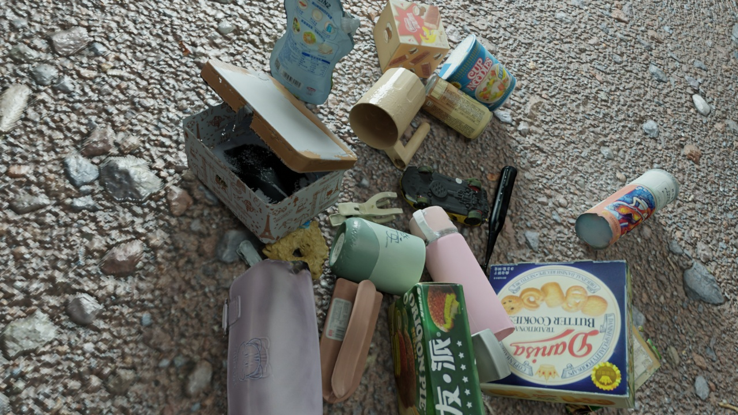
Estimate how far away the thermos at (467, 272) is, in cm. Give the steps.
Edge pixels: (424, 208), (499, 340)
Physical span across the view ≈ 20.4 cm
Apparent span = √((499 − 424)² + (340 − 208)²) = 152 px
Focal length ≈ 530 px
Distance = focal length × physical span ÷ apparent span = 530 × 20.4 ÷ 152 = 71.1 cm
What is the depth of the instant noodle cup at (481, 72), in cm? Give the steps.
Edge pixels: (452, 52), (510, 95)
Physical span across the view ≈ 12.4 cm
Apparent span = √((510 − 452)² + (95 − 52)²) = 72 px
Distance = focal length × physical span ÷ apparent span = 530 × 12.4 ÷ 72 = 91.3 cm
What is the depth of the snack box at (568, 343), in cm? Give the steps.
Edge pixels: (481, 385), (634, 385)
Physical span across the view ≈ 20.2 cm
Apparent span = 634 − 481 = 153 px
Distance = focal length × physical span ÷ apparent span = 530 × 20.2 ÷ 153 = 70.0 cm
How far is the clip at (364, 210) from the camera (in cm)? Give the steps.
Edge pixels: (332, 226), (401, 208)
Physical span across the view ≈ 10.1 cm
Apparent span = √((401 − 332)² + (226 − 208)²) = 71 px
Distance = focal length × physical span ÷ apparent span = 530 × 10.1 ÷ 71 = 75.4 cm
